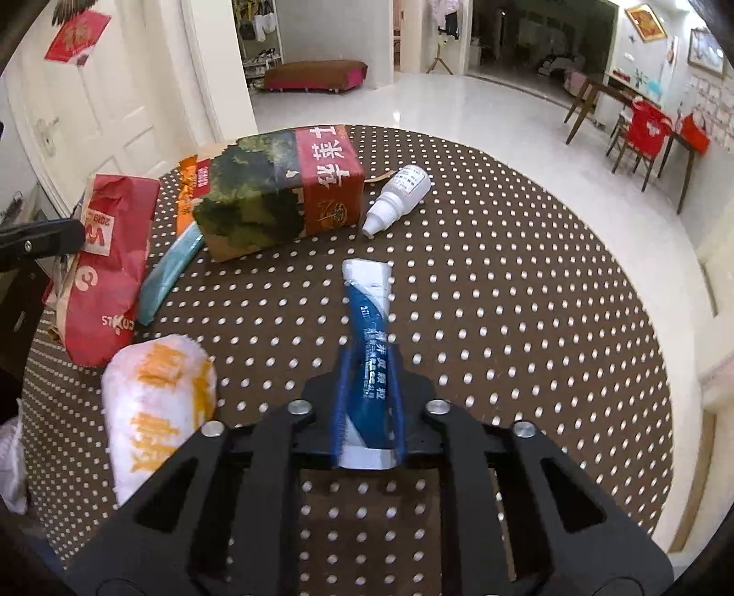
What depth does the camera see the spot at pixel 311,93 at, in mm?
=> 2596mm
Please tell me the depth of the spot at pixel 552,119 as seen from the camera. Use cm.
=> 227.5cm
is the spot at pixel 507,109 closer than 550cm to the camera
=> yes
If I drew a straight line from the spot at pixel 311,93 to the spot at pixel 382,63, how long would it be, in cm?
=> 86.3cm
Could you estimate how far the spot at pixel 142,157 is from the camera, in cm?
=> 118.3cm
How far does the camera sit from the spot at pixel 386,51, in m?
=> 2.349m
